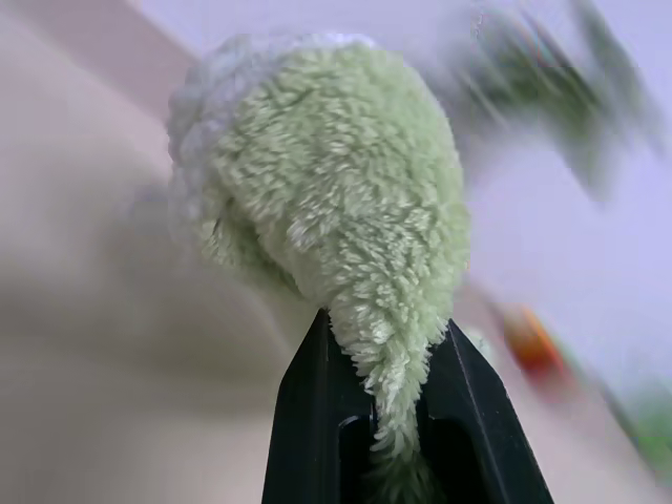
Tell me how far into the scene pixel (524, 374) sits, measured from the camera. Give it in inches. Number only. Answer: 19.2
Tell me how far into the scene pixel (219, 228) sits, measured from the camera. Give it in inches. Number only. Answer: 3.5
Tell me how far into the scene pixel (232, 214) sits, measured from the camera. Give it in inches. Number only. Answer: 3.5
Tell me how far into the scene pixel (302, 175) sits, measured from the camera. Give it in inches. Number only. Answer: 2.9
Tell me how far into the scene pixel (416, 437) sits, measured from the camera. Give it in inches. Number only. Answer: 2.4
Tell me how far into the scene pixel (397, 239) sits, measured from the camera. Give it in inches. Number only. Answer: 2.6
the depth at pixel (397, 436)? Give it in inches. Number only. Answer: 2.4
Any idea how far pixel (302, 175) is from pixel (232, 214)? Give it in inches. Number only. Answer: 0.9
